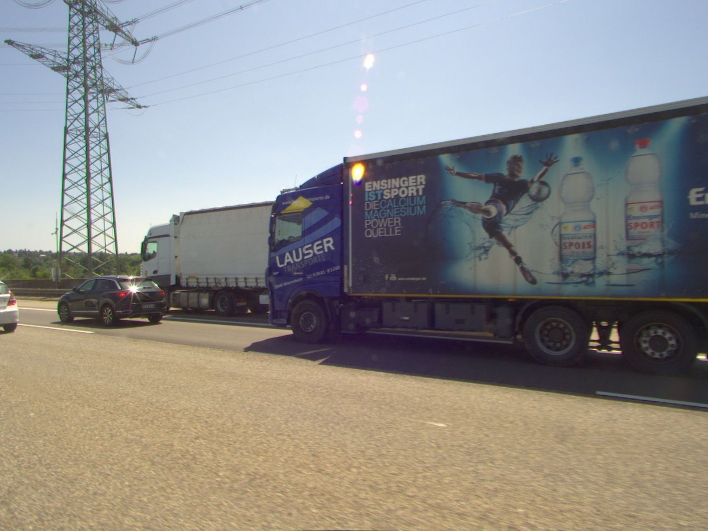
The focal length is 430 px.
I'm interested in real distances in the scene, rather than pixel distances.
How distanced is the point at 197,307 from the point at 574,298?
45.2 ft

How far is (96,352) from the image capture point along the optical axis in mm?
8529

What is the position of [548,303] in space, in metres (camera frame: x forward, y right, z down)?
(7.91, 3.47, 0.65)

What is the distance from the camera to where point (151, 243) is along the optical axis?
18.2 metres

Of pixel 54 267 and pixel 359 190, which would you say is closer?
pixel 359 190

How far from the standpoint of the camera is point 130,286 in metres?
13.0

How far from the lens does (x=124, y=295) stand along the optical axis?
508 inches

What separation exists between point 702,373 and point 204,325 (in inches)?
474

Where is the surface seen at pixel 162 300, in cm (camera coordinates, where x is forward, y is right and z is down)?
(1390, -624, 108)

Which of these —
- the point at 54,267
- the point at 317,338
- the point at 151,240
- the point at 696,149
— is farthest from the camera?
the point at 54,267

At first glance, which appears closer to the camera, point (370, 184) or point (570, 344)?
point (570, 344)

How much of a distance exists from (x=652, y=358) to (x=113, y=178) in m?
84.0

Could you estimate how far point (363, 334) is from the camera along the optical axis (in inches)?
441

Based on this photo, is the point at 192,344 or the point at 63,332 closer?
the point at 192,344

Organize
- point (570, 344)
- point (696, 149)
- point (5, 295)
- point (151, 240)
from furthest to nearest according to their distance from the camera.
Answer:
point (151, 240) → point (5, 295) → point (570, 344) → point (696, 149)

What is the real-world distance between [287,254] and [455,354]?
4.35m

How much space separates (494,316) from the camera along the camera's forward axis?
8.39 metres

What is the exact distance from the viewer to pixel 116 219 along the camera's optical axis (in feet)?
248

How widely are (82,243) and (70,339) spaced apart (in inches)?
2809

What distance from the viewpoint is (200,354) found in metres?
8.39

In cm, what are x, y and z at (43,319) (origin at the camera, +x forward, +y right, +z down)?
(1500, -1103, 185)

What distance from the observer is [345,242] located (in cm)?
931

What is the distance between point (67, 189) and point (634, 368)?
8410 centimetres
